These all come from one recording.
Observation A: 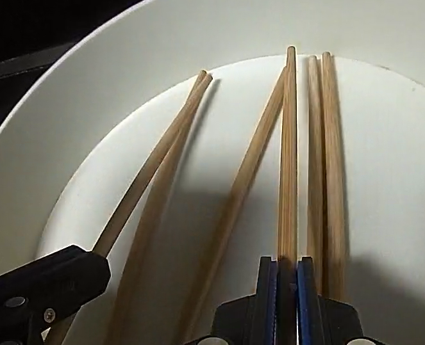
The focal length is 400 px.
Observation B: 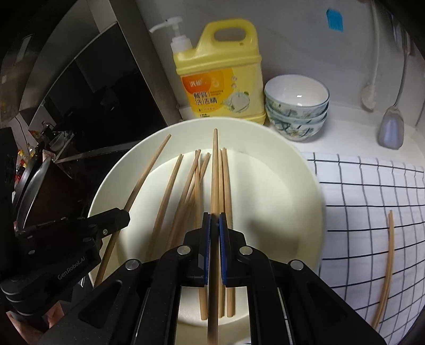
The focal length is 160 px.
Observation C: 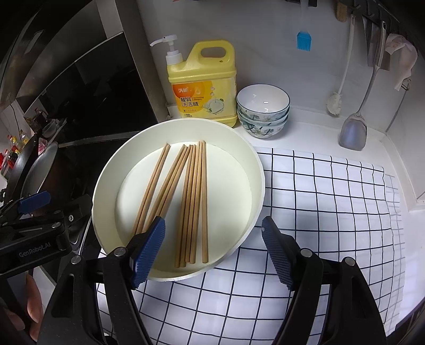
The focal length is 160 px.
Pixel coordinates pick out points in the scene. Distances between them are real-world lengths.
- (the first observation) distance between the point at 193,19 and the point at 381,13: 10 centimeters
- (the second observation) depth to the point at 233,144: 25 centimeters
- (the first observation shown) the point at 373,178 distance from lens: 16 centimeters
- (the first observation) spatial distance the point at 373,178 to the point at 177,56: 13 centimeters
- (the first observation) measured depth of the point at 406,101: 17 centimeters
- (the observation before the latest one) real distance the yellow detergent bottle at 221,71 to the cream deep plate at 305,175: 19 centimeters
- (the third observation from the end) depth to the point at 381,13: 16 centimeters
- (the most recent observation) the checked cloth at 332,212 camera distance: 25 centimeters
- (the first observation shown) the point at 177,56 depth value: 22 centimeters
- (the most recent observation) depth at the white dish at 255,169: 25 centimeters
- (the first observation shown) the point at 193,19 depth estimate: 20 centimeters
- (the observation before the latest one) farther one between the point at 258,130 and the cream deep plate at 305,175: the point at 258,130
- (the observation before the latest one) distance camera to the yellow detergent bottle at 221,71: 21 centimeters
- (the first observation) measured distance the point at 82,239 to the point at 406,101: 18 centimeters
